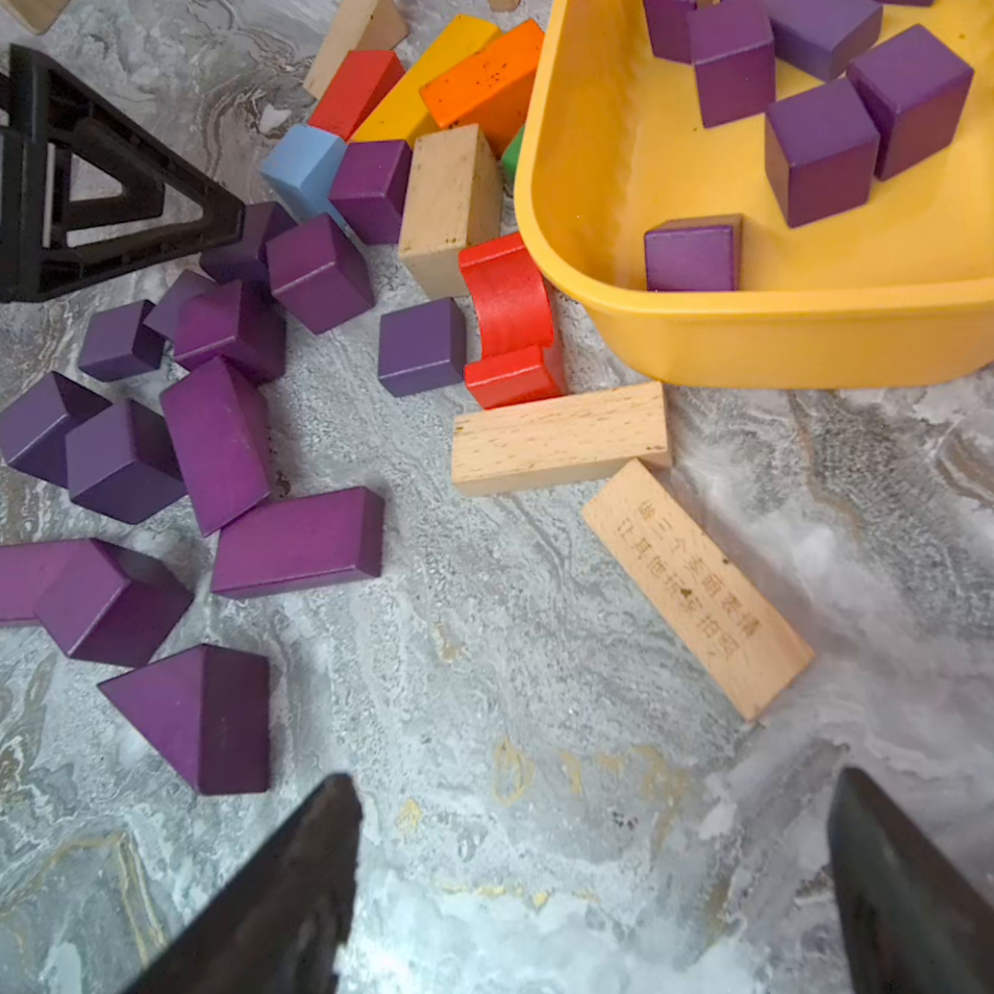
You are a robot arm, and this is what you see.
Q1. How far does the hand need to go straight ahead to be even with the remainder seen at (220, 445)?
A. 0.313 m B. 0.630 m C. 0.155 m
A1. C

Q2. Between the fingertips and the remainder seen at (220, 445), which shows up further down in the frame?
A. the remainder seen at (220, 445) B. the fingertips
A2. B

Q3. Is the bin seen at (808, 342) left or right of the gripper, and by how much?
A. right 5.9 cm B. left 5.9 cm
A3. A

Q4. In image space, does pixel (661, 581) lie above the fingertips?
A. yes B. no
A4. A

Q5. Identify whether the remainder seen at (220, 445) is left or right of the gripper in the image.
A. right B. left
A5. B

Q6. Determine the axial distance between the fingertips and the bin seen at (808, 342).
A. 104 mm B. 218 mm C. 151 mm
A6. A

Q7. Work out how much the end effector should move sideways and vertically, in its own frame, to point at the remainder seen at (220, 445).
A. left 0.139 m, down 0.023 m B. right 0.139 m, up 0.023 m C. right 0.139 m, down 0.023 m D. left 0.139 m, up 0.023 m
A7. A

